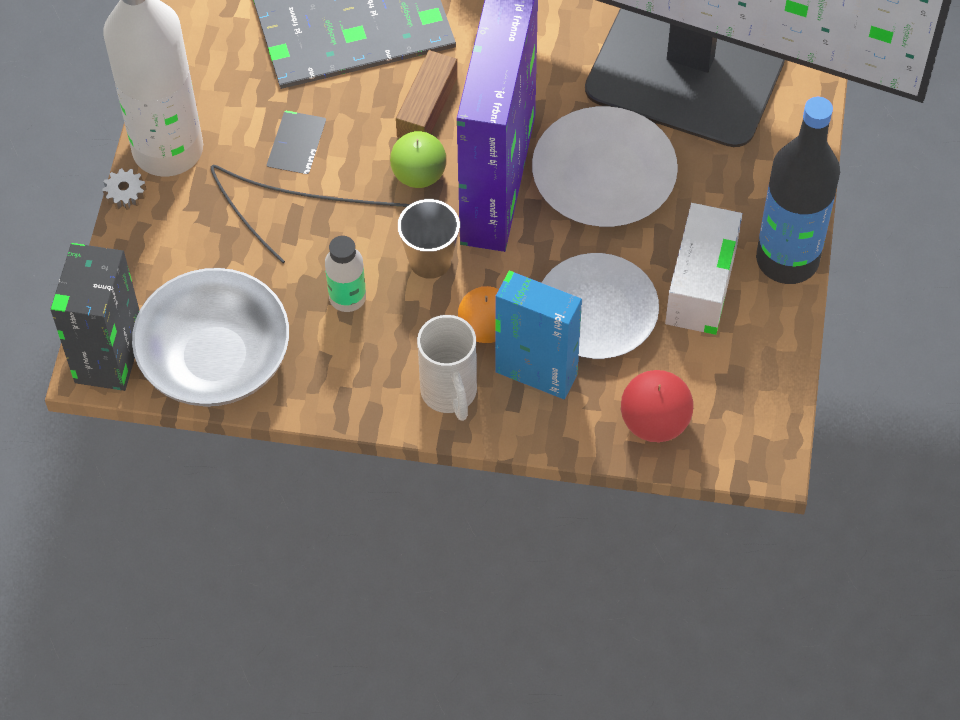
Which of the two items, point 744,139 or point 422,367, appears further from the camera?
point 744,139

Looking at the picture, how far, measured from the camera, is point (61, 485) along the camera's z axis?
3.554 m

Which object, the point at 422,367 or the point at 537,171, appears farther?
the point at 537,171

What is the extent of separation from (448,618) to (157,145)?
101.5cm

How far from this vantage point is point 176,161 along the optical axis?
2.767 m

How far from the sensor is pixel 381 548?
11.472 feet

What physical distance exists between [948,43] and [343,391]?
1745mm

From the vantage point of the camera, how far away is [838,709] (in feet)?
11.032

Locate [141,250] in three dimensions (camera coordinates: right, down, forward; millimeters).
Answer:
(-405, -131, 2736)

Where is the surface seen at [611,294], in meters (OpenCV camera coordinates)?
(0.155, -0.077, 2.696)

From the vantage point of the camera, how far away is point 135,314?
263.4 cm

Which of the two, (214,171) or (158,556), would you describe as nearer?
(214,171)

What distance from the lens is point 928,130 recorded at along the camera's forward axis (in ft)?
12.714

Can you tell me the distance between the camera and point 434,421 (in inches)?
103.09

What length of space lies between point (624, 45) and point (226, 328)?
2.060 ft

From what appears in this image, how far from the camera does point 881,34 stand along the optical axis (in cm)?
264.4

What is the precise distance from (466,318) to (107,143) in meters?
1.424
